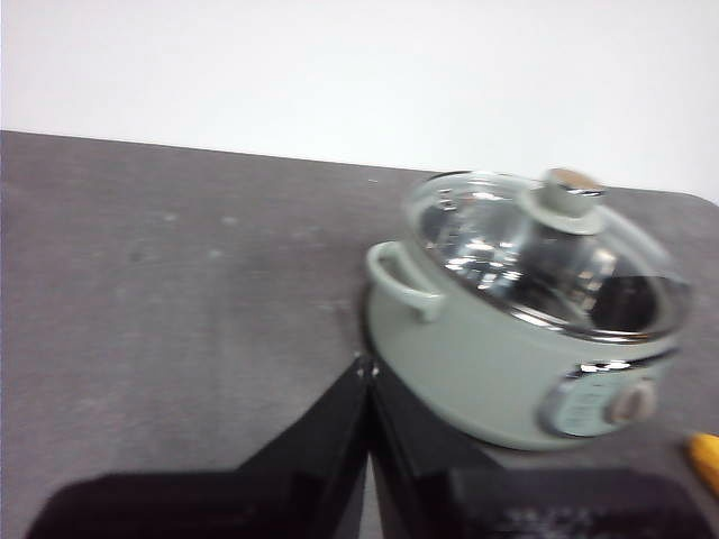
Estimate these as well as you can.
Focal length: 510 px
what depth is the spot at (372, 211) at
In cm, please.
The z-distance from the camera to the spot at (372, 211) is 70.1 centimetres.

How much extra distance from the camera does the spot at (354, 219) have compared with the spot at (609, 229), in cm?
Along the optical axis, the spot at (354, 219) is offset behind the spot at (609, 229) by 18.6 centimetres.

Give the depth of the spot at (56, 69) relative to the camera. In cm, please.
In camera coordinates, the spot at (56, 69) has a depth of 64.7 centimetres.

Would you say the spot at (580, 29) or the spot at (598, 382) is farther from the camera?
Looking at the spot at (580, 29) and the spot at (598, 382), the one further back is the spot at (580, 29).

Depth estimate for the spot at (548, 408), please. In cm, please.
The distance from the camera to the spot at (548, 408) is 35.9 centimetres.

